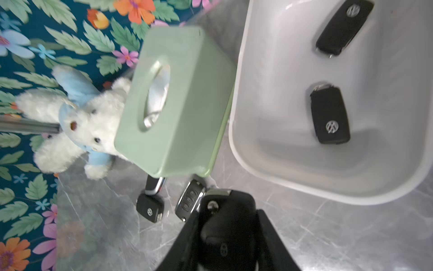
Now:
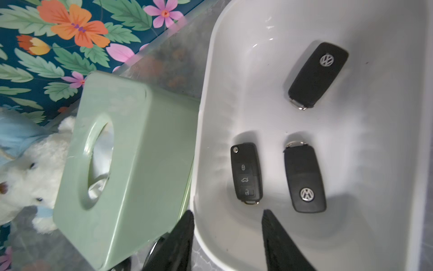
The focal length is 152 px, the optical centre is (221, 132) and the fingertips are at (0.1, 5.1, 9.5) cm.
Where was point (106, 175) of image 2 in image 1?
[158, 111]
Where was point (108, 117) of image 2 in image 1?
[166, 58]
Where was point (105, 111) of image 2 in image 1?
[164, 53]
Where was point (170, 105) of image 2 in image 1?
[215, 50]
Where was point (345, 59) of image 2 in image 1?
[370, 9]
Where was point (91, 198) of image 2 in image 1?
[146, 126]
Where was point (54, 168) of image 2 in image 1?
[110, 114]
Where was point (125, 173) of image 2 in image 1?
[179, 98]
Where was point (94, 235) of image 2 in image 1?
[150, 149]
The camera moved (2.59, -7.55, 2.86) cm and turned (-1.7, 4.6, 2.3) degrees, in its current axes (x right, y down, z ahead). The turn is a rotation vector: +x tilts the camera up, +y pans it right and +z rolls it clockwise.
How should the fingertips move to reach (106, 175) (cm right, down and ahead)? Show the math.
Same point in image 1: (158, 111)
Lens distortion: small
Without the rotation = (158, 111) rotated by (1.7, -4.6, -2.3) degrees = (142, 108)
Shift in y = 108 − 175 = -67 px
Pixels from centre = 108 − 132 = -24 px
Depth = (focal length × move down − pixels from centre × move ahead) ÷ shift = (152 × (-7.55) − (-24) × 2.86) ÷ (-67) = (-1147.6 − (-68.64)) ÷ (-67) = -1078.96 ÷ (-67) = 16.1 cm
Right of the camera ≈ -12.3 cm
Down from the camera ≈ 4.3 cm
From the fingertips = (right, down, depth) − fingertips = (-12.3, 4.3, 16.1) − (0.1, 5.1, 9.5) = (-12.4, -0.8, 6.6) cm
Is that point where the fingertips would close? no
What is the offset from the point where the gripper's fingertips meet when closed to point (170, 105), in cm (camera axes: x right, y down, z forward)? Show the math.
Same point in image 1: (215, 50)
Lens distortion: small, but non-square pixels can throw off triangulation
Depth ≈ 15.8 cm
Right of the camera ≈ -5.3 cm
Down from the camera ≈ -2.6 cm
From the fingertips = (right, down, depth) − fingertips = (-5.3, -2.6, 15.8) − (0.1, 5.1, 9.5) = (-5.4, -7.7, 6.3) cm
Is that point where the fingertips would close? no
